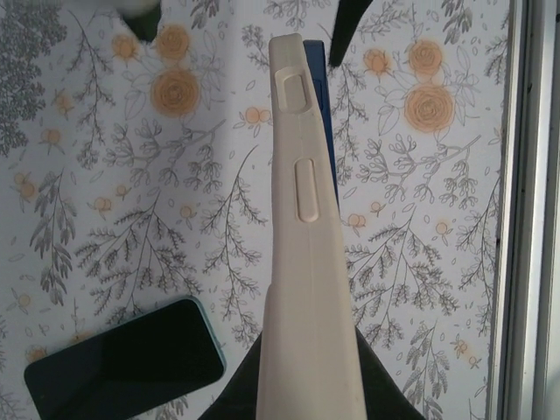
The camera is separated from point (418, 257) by twenty-nine centimetres.
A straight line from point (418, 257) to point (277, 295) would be twenty-six centimetres long.
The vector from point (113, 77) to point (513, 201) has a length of thirty-four centimetres.
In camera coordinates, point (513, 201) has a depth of twenty-nine centimetres.
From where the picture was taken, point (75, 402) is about thirty centimetres away.
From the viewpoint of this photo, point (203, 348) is thirty centimetres away.
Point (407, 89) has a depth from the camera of thirty centimetres.
